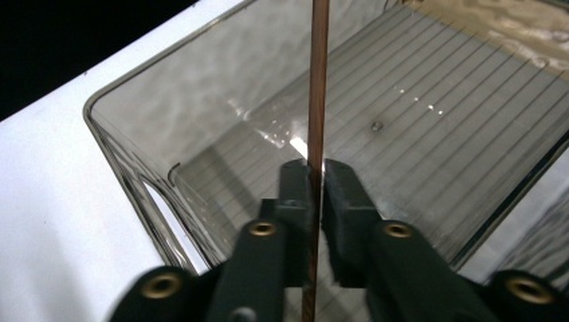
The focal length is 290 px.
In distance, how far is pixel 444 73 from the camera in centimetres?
20.5

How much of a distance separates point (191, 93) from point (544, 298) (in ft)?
0.566

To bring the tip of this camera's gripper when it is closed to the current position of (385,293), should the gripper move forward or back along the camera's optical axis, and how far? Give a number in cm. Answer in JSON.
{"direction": "back", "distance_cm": 5.5}

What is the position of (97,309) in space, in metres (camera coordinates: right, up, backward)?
(-0.110, -0.087, -0.170)

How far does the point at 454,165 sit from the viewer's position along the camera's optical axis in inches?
6.76

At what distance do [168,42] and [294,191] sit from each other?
0.829ft

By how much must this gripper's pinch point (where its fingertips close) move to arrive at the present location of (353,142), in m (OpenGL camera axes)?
(0.036, 0.018, -0.078)

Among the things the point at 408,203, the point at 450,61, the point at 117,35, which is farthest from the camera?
the point at 117,35

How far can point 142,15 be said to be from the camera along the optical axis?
313mm

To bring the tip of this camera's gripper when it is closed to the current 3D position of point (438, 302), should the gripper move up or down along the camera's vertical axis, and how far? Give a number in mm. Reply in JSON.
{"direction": "down", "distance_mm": 17}

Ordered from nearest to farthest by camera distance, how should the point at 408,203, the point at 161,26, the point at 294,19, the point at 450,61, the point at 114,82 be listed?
the point at 114,82 → the point at 408,203 → the point at 294,19 → the point at 450,61 → the point at 161,26

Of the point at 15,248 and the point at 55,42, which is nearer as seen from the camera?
the point at 15,248

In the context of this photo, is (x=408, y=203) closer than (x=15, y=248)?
Yes

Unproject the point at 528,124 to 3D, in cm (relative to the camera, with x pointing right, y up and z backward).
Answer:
(14.8, 2.3, -17.6)

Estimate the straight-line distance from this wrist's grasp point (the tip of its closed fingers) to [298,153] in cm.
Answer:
8.3

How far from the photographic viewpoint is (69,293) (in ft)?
0.581

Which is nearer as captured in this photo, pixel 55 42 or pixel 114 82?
pixel 114 82

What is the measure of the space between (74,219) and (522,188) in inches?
11.11

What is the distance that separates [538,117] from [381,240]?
180mm

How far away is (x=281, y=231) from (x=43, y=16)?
350 mm

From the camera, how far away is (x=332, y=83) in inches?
8.54

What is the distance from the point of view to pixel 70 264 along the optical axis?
0.186 meters

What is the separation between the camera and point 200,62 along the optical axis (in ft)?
0.542

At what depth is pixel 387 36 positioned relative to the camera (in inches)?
9.11

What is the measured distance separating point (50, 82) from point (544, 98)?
0.420 m

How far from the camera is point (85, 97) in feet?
0.854

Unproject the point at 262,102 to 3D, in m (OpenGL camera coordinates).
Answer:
(-0.016, 0.044, -0.218)
